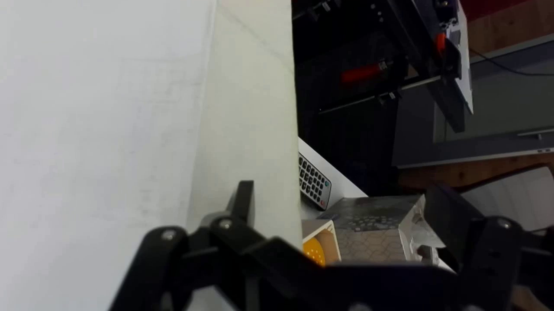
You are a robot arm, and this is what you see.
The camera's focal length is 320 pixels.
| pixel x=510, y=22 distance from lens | 3.1 meters |
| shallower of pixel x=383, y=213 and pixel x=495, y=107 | Pixel x=383, y=213 |
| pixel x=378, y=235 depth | 0.4 meters |
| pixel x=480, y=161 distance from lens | 2.4 meters |
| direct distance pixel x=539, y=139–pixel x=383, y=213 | 2.5 meters |
